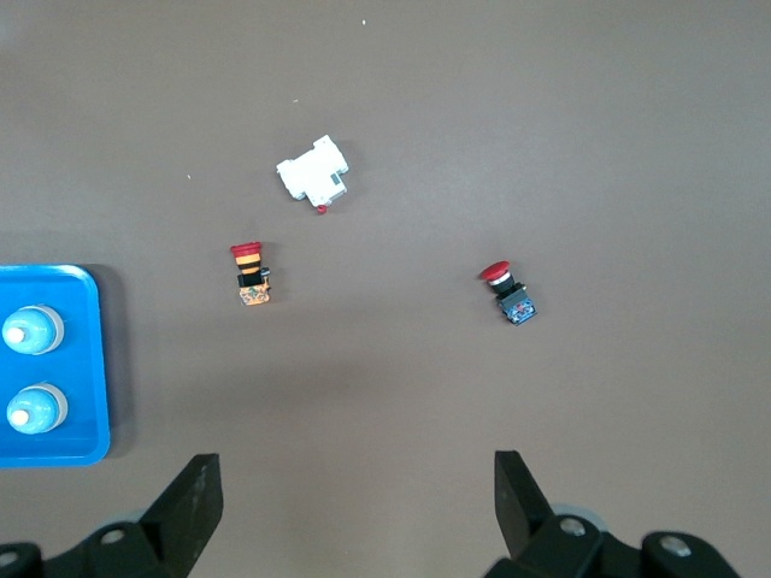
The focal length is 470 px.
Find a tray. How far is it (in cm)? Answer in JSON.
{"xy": [65, 288], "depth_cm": 60.5}
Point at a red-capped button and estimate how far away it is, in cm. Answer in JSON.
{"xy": [499, 270], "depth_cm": 57.9}
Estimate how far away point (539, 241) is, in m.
0.604
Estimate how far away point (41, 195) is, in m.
0.595
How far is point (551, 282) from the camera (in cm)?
60.9
